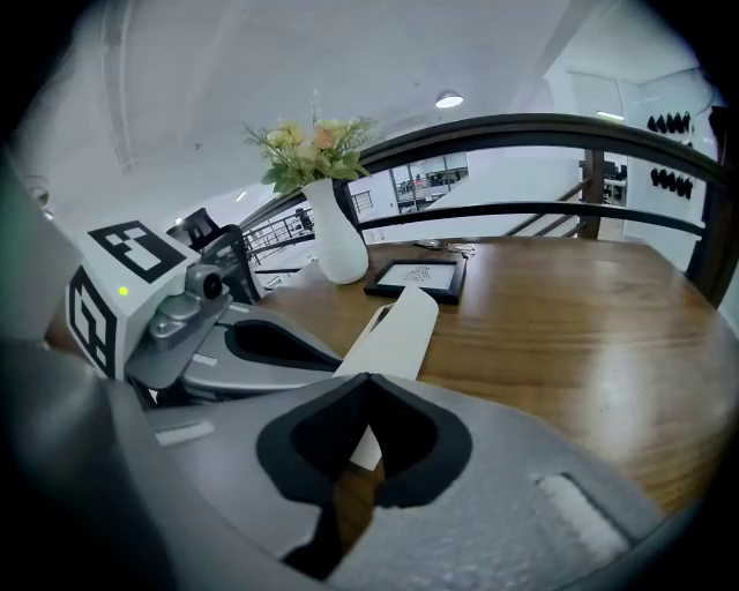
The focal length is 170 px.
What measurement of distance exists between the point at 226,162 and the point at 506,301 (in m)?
4.809

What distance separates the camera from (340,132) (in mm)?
197

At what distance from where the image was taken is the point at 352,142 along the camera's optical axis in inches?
8.48

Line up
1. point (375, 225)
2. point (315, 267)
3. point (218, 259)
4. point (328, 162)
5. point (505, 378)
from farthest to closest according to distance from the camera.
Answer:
point (218, 259) → point (375, 225) → point (315, 267) → point (328, 162) → point (505, 378)

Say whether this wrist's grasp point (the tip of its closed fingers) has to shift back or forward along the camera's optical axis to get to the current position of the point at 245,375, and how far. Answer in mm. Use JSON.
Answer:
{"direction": "back", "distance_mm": 32}

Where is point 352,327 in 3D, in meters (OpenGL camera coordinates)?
(-0.023, -0.050, -0.230)

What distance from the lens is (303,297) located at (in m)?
0.353

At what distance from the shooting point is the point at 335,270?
32.5cm

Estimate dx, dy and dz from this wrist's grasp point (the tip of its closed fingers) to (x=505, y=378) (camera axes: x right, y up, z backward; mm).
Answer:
(120, -20, -9)

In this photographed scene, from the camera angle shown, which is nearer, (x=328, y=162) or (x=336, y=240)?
(x=328, y=162)

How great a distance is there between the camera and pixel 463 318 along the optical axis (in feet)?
0.610

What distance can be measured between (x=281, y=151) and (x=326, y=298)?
266 mm

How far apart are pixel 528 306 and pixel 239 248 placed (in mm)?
1022

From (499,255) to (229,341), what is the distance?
385 mm

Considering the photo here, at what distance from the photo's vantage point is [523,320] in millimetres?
153

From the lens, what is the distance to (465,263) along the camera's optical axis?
272mm

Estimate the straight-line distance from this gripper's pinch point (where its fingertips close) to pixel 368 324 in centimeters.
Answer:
10.3

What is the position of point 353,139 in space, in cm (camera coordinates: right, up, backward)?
(-2.4, 22.8, -21.3)

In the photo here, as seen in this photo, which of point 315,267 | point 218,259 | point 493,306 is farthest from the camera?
point 218,259

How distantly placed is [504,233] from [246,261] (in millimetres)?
2175

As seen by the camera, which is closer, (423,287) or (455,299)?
(455,299)

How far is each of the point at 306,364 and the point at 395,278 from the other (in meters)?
0.215

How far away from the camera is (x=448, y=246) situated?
0.350m

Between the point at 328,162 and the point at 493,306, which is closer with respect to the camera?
the point at 493,306

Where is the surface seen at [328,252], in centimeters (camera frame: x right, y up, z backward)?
(-7.7, 7.1, -31.2)

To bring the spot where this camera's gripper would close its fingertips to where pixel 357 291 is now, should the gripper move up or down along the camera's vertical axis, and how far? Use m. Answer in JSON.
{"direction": "up", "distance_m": 0.051}

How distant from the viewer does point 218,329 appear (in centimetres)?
8.9
